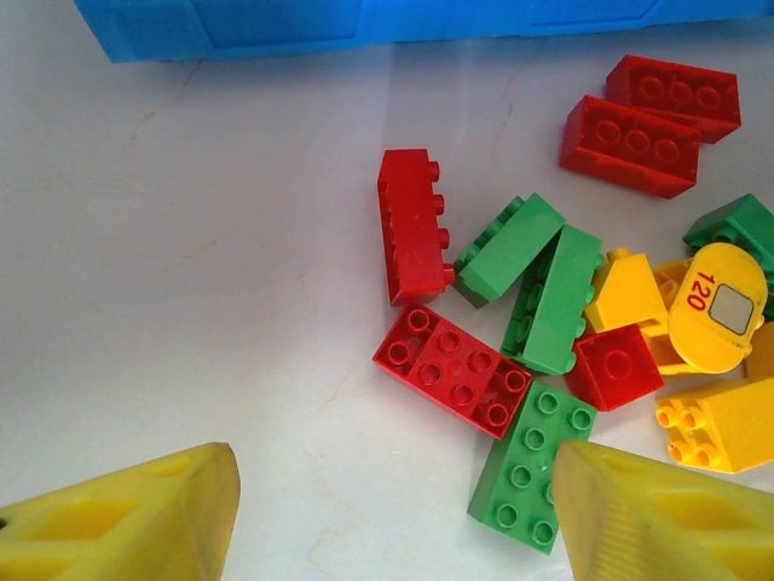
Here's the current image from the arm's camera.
Q1. Estimate the physical length of the small green brick located at (547, 321) from the picture.
A1. 2.6 inches

Q2. Estimate the distance that separates the long green brick located at (743, 223) and the small green brick located at (547, 321).
A2. 4.4 inches

